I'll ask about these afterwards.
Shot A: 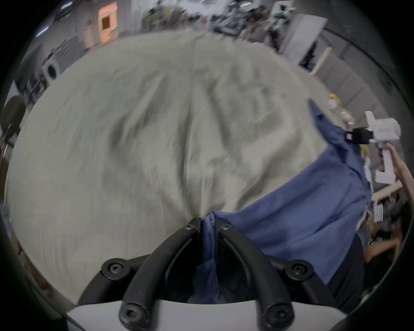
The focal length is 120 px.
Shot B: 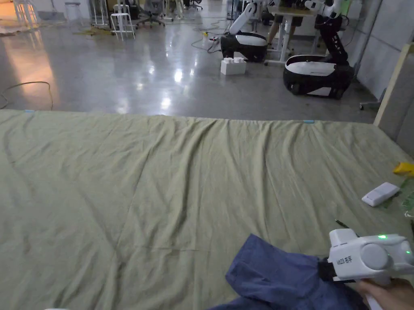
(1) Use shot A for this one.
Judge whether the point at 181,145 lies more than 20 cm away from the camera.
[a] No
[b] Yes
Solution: [a]
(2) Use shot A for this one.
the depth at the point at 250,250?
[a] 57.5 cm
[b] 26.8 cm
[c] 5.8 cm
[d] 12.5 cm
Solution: [c]
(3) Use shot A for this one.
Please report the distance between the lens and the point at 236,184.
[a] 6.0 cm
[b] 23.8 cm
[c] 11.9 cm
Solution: [c]
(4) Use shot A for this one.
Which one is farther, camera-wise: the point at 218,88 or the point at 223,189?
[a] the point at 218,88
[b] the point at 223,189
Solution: [a]
